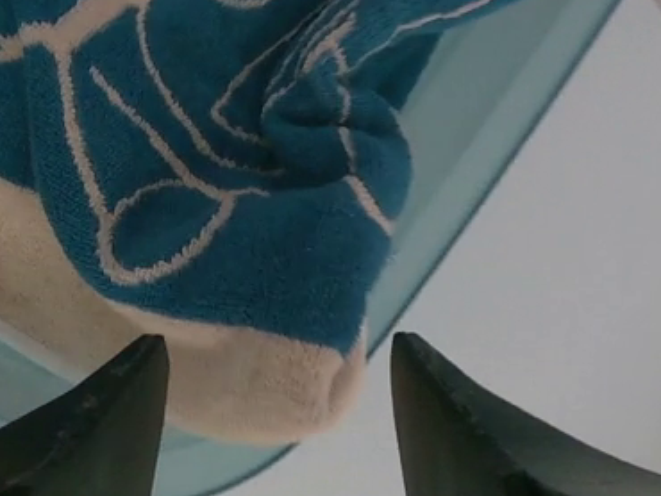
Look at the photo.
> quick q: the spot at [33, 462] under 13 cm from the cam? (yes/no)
yes
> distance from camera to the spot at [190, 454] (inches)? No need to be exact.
11 in
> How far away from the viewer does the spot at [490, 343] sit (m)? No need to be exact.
0.34 m
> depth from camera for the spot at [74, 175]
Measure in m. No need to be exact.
0.21 m
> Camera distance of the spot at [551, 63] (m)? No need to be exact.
0.35 m
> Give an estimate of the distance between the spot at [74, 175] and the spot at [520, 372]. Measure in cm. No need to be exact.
24 cm
